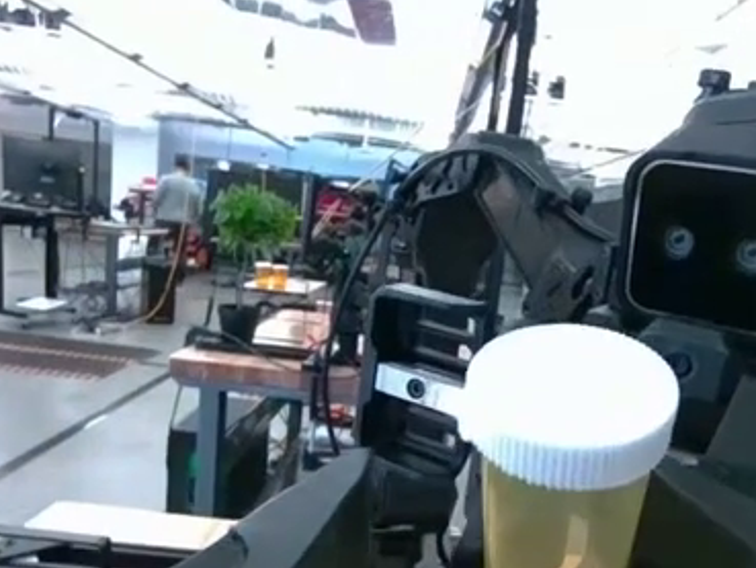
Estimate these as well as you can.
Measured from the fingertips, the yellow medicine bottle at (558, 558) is 0.02 m away.
